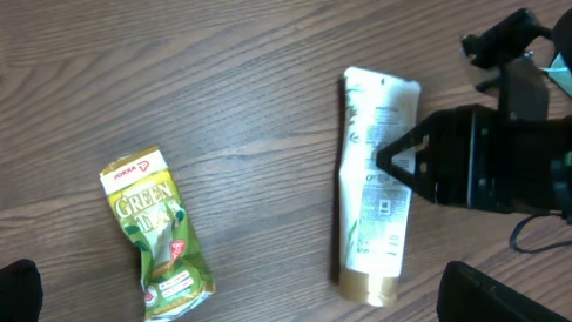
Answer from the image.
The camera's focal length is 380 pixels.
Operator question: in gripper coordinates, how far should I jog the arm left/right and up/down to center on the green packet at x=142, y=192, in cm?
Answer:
left 7.2, down 9.3
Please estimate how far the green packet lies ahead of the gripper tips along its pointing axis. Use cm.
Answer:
18.5
